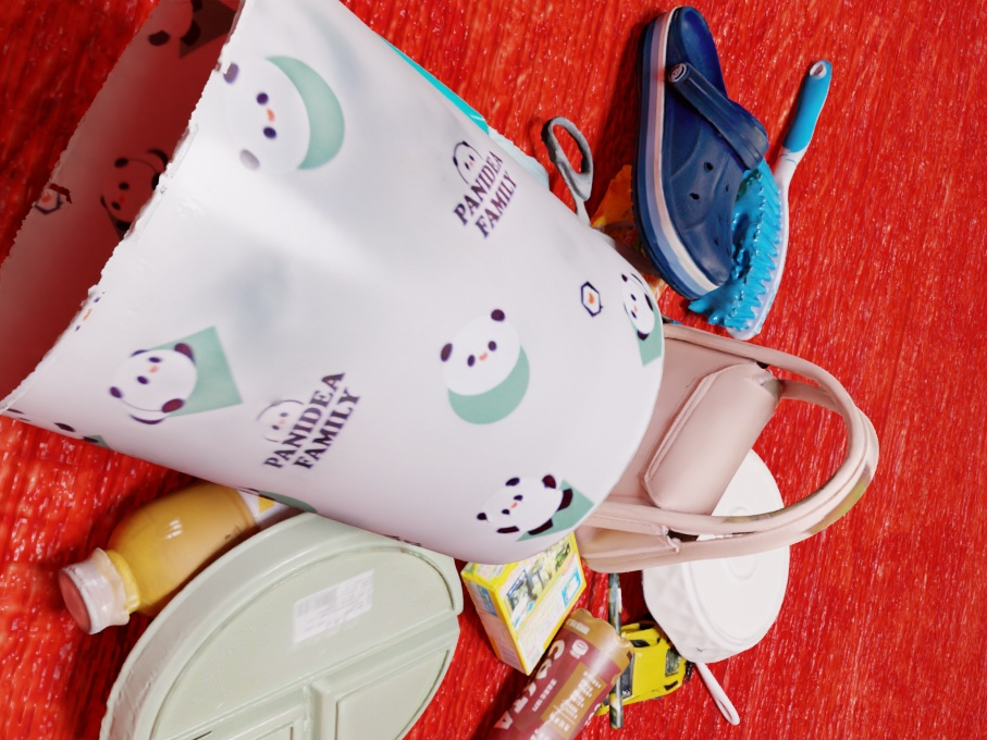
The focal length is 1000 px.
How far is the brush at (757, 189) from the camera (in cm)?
91.3
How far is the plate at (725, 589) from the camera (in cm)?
88.1
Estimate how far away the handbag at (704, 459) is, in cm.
72.2
